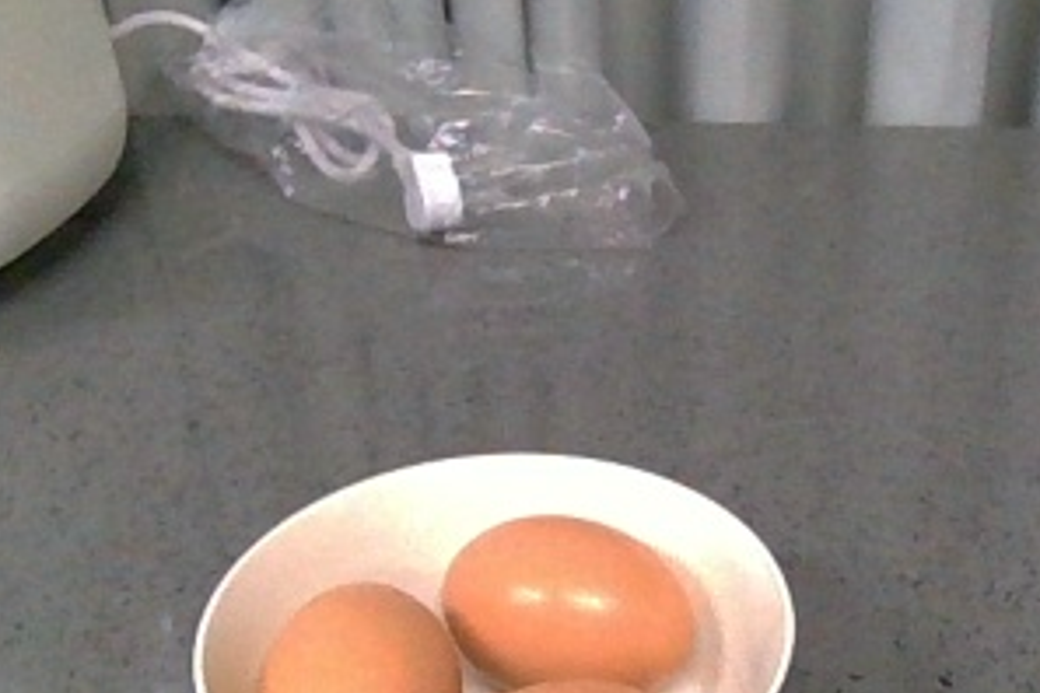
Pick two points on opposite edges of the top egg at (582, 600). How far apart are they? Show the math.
True size ≈ 5.4 cm
Edge pixels: (442, 600), (691, 600)
Size in the image = 691 - 442 = 249 px
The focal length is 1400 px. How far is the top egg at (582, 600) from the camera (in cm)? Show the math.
Distance from the camera = focal length × true size / size in the image = 1400 × 5.4 / 249 = 30.4 cm
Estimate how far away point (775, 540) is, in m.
0.38
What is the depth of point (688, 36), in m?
0.68
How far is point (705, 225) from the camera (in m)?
0.57
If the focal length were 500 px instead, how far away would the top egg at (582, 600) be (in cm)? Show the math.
Distance from the camera = focal length × true size / size in the image = 500 × 5.4 / 249 = 10.8 cm
